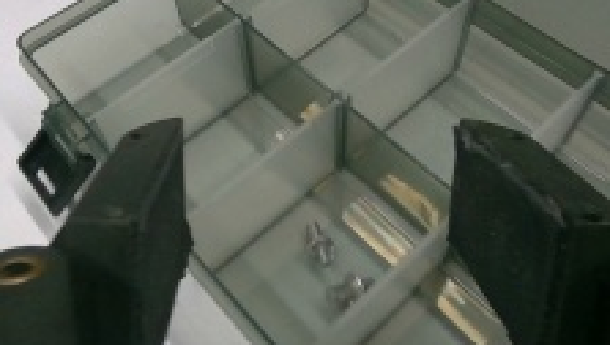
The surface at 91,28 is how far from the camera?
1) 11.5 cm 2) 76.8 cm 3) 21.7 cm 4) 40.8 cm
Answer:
3
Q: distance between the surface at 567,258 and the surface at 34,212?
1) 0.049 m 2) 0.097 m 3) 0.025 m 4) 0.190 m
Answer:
4
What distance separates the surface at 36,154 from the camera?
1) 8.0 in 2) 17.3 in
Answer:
1
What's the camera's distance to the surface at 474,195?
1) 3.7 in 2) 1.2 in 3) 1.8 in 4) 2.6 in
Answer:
1
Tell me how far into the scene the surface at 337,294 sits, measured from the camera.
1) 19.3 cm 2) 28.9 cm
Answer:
1
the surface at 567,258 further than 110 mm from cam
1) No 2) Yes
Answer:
1
